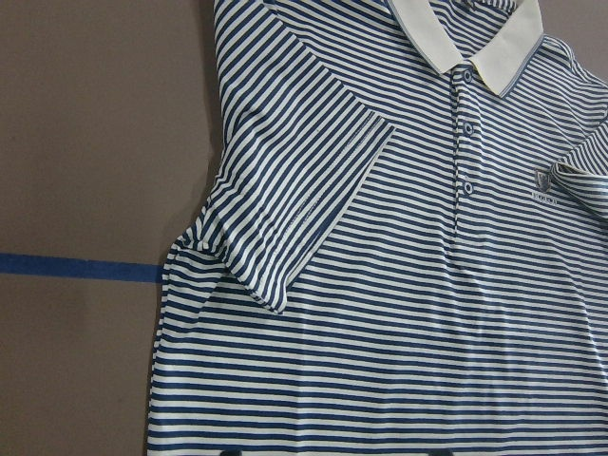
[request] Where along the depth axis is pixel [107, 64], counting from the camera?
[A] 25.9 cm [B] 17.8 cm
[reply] A
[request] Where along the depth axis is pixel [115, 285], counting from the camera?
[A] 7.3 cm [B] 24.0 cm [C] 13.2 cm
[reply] B
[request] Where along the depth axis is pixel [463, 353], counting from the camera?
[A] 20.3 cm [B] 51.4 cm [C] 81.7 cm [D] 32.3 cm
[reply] D
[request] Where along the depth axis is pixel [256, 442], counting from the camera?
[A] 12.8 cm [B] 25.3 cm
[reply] B
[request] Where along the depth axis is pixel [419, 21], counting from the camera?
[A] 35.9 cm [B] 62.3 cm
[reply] A
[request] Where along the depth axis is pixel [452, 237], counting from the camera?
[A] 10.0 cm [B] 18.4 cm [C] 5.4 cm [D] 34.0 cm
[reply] D
